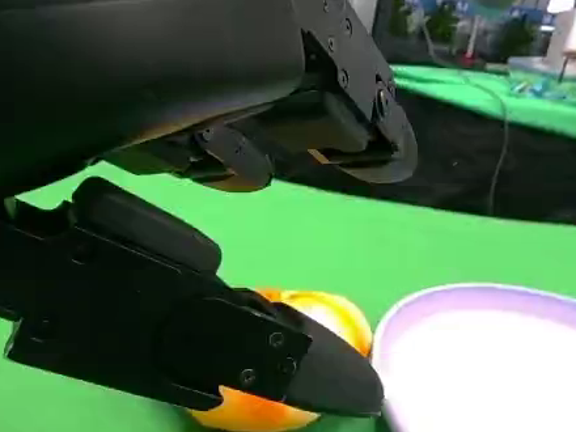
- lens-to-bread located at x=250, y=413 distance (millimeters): 197
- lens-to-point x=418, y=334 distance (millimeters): 278
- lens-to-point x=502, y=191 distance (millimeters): 852
